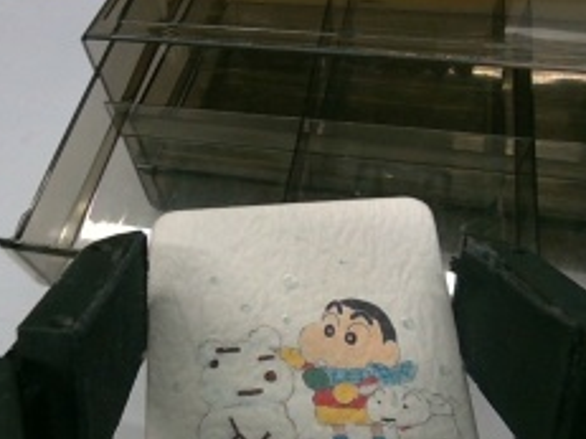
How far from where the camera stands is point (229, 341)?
0.086 metres

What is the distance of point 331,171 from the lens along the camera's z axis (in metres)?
0.192

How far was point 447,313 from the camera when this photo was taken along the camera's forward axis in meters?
0.089

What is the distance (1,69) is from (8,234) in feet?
0.454

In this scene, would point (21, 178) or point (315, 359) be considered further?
point (21, 178)

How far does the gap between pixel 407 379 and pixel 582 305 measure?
0.026 m

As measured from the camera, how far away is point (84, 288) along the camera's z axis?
7.1 cm

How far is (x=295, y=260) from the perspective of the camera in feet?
0.301

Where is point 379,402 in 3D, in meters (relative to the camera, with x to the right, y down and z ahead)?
(0.013, 0.027, 0.082)

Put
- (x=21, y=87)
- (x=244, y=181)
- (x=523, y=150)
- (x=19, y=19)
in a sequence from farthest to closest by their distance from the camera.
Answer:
(x=19, y=19), (x=21, y=87), (x=244, y=181), (x=523, y=150)

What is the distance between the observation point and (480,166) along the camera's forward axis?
0.185 meters

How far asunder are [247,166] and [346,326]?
142 millimetres

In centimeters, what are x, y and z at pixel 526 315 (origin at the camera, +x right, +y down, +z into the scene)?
(3.1, 1.3, 7.5)

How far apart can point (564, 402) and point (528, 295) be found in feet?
0.045

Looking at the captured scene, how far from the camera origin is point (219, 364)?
84mm

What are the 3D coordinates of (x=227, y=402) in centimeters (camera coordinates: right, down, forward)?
(-1.0, 2.7, 8.1)

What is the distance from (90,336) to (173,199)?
0.195 m

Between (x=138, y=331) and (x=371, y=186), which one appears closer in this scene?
(x=138, y=331)

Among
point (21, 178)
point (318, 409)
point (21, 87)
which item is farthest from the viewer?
point (21, 87)

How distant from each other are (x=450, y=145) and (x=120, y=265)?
0.444 feet

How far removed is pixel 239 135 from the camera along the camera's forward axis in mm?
204

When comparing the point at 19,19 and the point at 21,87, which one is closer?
the point at 21,87

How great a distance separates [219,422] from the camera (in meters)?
0.080
